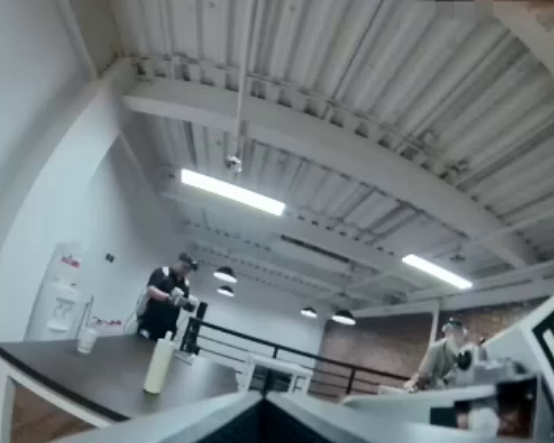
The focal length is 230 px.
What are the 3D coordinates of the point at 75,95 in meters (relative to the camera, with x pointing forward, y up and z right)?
(1.511, 1.130, -1.571)

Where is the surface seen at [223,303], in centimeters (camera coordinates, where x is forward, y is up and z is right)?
(471.0, -172.8, -113.7)

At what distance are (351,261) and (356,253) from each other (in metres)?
0.521

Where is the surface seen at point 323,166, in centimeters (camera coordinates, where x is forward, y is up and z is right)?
(258.5, 60.3, 50.1)

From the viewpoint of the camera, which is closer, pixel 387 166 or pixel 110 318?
pixel 387 166

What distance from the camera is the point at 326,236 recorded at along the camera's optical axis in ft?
12.030

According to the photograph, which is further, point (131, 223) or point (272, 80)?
point (131, 223)

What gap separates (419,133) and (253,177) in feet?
6.265

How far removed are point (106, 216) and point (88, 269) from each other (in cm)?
65.4

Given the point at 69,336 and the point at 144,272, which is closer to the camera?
the point at 69,336

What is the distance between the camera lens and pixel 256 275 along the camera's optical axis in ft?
16.280

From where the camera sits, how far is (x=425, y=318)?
3894 millimetres

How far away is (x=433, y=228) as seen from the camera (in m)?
2.856

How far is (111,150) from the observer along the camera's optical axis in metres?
2.205

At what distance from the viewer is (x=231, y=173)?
10.359 ft

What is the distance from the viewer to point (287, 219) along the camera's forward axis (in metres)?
3.642

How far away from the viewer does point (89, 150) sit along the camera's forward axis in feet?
5.410

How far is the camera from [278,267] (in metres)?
4.575

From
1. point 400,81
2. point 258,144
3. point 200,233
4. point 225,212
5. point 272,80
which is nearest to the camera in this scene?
point 400,81

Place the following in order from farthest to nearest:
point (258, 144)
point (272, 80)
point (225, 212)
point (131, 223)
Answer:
1. point (225, 212)
2. point (131, 223)
3. point (258, 144)
4. point (272, 80)

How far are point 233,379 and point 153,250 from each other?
3457mm

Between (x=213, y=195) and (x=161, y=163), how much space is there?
891 millimetres

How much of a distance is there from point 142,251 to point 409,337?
5.216 meters
